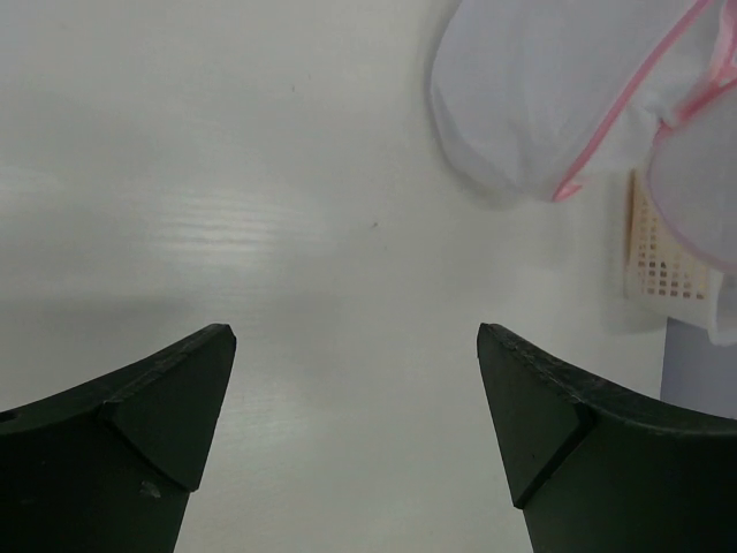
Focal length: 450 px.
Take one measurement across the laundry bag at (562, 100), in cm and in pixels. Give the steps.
True size: about 18.5 cm
Opposite edges: (431, 100), (688, 100)
Size in the image = 688 - 431 = 257 px
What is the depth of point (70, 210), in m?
0.202
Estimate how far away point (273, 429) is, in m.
0.274
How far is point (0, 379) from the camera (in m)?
0.191
